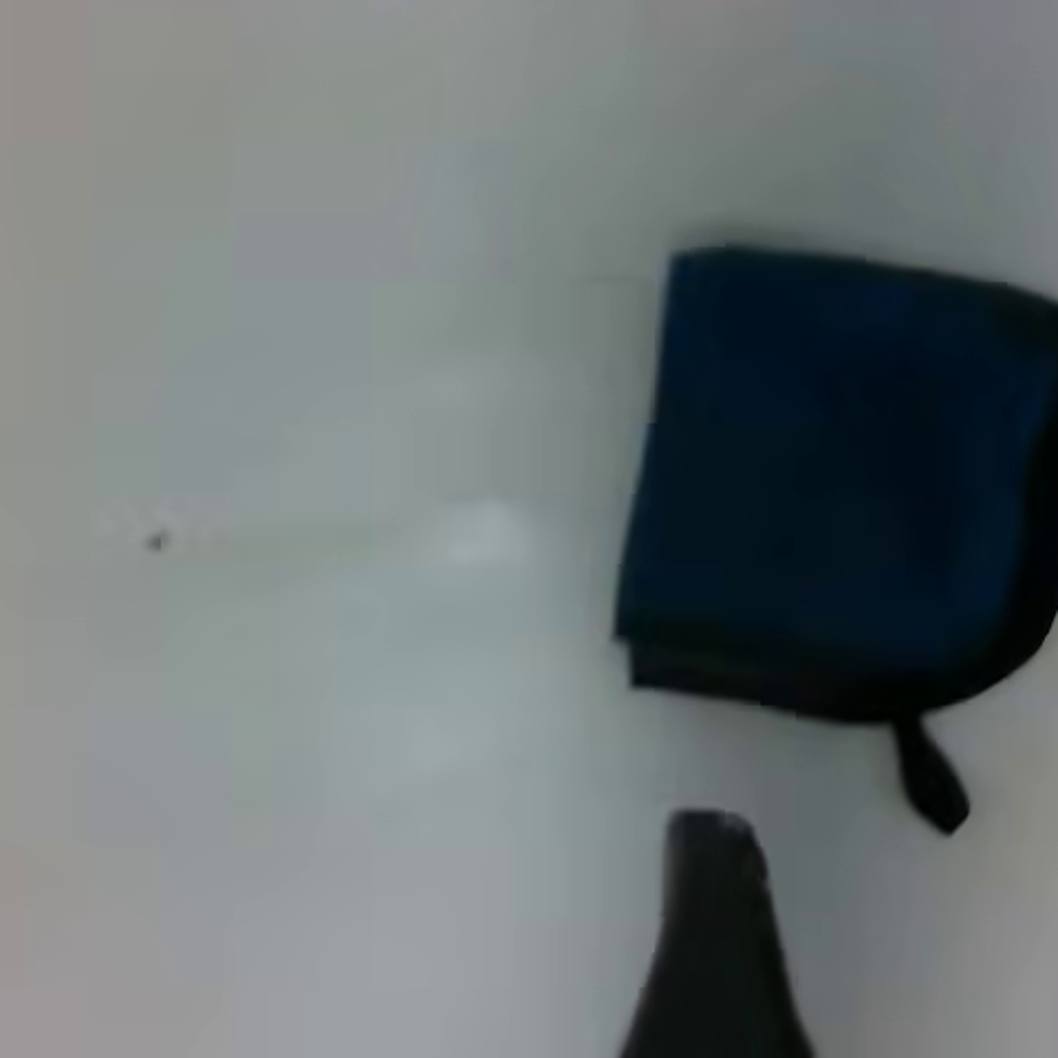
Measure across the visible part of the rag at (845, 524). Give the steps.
True size ≈ 12.2 cm
Endpoints: (803, 714), (902, 267)
Size in the image = sqrt((902 - 803)^2 + (714 - 267)^2) = 458 px
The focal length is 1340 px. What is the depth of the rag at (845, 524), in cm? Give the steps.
Depth = focal length * true size / size in the image = 1340 * 12.2 / 458 = 35.7 cm
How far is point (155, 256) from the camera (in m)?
0.34
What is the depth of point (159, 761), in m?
0.37
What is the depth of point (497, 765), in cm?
37.5
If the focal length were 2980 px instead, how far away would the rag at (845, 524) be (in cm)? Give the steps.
Depth = focal length * true size / size in the image = 2980 * 12.2 / 458 = 79.4 cm
